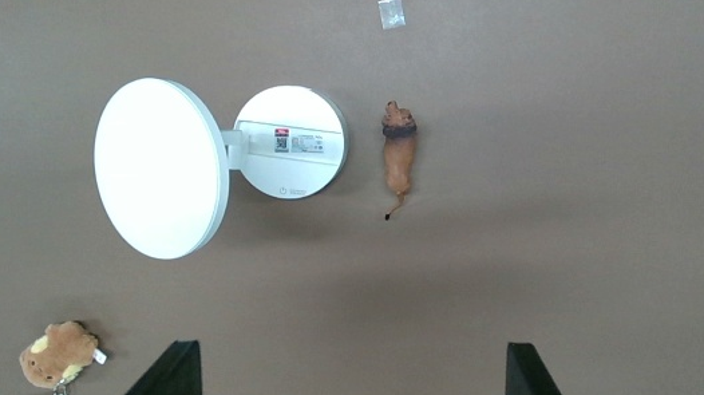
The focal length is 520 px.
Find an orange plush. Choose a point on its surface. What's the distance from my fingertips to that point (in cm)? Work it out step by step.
Where the fingertips would meet: pixel (355, 354), depth ≈ 16.4 cm
Orange plush: pixel (55, 359), depth ≈ 57.5 cm
Forward = object depth - fingertip depth = 57.5 - 16.4 = 41.1 cm
Right of the fingertips ≈ -36.2 cm
Down from the fingertips ≈ 16.2 cm
Total distance = √(forward² + right² + down²) = √(41.1² + (-36.2)² + 16.2²) = 57.1 cm
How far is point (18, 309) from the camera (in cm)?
60.8
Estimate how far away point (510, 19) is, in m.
0.539
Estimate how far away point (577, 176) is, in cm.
55.2
